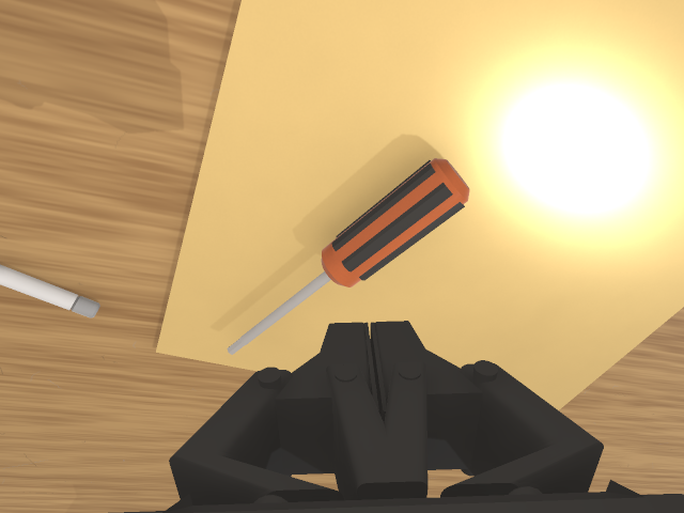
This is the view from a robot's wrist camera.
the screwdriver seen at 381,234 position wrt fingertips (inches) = 0.4 right, 0.3 up and 2.4 forward
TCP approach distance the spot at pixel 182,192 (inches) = 3.1
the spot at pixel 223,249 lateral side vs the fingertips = left
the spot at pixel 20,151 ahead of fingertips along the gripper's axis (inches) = 2.8
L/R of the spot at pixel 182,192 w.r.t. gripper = left
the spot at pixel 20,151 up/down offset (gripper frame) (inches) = 1.5 up
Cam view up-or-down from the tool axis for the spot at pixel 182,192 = up
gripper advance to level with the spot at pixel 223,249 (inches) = 3.2
